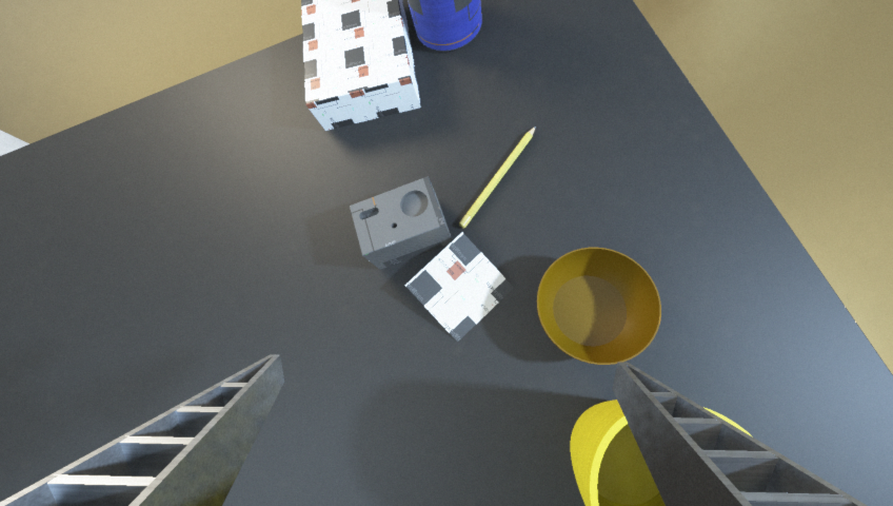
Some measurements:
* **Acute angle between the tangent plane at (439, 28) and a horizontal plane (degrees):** 90
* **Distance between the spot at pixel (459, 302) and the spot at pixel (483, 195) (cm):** 10.2
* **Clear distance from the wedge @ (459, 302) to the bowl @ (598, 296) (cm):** 2.9
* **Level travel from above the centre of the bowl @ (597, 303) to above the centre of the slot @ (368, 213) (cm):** 19.5
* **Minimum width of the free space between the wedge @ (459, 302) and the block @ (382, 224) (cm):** 0.6
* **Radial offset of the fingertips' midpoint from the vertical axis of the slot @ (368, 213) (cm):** 16.0
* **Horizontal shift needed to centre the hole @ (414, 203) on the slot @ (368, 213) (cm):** 4.0
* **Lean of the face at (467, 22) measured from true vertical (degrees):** 0
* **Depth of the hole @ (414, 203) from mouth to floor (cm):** 0.5
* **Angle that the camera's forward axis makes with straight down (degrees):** 20
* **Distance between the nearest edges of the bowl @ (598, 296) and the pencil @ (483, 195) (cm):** 8.8
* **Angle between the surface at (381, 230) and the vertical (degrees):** 90
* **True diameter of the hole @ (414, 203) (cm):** 2.4
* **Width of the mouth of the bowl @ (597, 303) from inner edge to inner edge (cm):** 8.5
